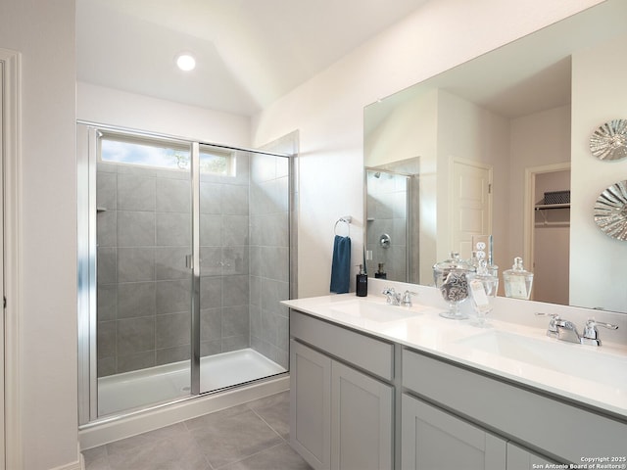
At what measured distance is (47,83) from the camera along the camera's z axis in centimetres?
169

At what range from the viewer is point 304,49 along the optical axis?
98.5 inches

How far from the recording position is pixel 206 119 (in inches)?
136

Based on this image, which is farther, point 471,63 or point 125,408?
point 125,408

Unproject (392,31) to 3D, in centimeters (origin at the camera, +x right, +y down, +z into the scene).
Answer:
(48, -123, 205)

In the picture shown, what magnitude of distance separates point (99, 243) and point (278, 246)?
54.9 inches

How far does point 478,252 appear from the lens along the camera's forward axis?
5.18 feet

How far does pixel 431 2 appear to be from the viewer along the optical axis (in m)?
1.82

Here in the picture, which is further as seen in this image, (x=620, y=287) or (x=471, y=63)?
(x=471, y=63)

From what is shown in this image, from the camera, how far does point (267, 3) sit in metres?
2.25

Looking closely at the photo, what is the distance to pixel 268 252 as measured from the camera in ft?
10.5

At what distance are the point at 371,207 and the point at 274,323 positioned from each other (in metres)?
1.54

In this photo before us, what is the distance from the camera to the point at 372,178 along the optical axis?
2217 mm

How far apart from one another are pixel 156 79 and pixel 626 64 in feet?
10.3

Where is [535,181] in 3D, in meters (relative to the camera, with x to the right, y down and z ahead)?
(0.94, -0.23, 1.44)

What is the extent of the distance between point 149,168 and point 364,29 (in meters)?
2.00

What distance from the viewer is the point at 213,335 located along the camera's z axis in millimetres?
3182

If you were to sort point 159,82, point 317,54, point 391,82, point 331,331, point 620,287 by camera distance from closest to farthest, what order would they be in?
point 620,287, point 331,331, point 391,82, point 317,54, point 159,82

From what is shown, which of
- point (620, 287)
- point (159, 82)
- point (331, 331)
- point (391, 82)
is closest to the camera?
point (620, 287)

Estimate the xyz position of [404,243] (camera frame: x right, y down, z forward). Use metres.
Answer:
(0.55, 0.05, 2.04)

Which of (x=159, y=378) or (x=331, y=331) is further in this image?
(x=159, y=378)

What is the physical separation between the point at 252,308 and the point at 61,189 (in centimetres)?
202

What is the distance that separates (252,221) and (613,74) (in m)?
2.72
